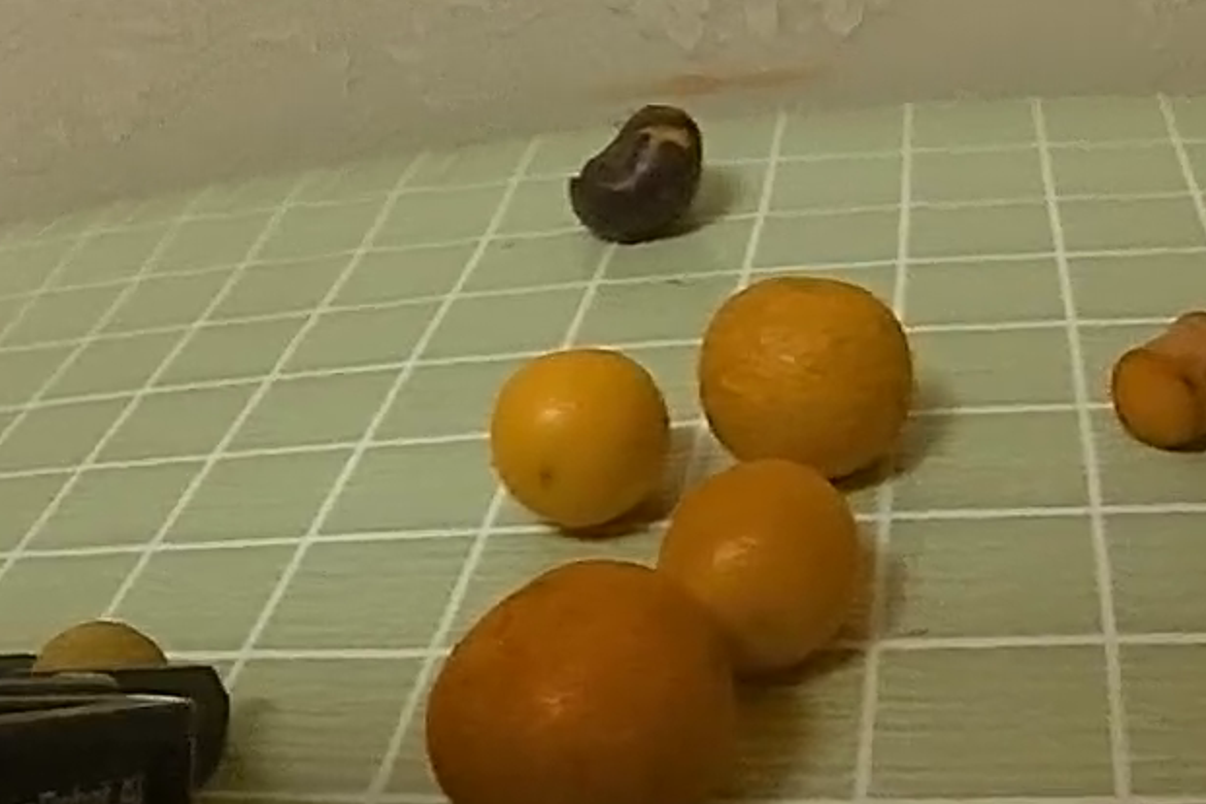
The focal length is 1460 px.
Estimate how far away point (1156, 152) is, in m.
0.367
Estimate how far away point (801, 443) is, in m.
0.256
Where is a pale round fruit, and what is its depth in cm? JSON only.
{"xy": [575, 434], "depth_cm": 25.6}
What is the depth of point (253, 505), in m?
0.302
